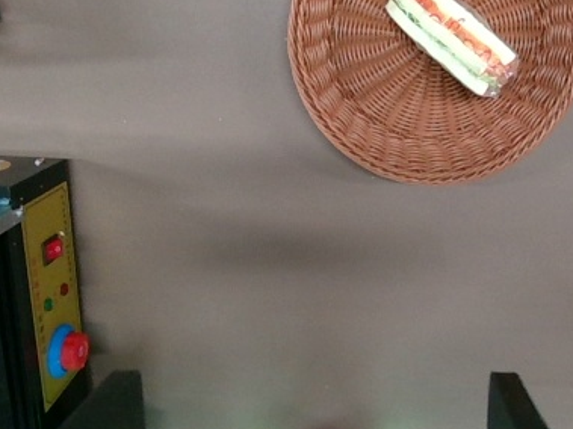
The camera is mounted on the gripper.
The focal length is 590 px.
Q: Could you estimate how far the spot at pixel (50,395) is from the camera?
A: Roughly 66.4 cm.
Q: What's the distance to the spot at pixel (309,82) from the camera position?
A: Roughly 58.1 cm.
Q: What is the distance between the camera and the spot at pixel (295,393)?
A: Roughly 75.2 cm.
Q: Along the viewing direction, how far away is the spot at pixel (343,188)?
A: Roughly 65.9 cm.
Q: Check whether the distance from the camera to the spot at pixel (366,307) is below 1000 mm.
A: Yes.
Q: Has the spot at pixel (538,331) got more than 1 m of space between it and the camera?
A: No.
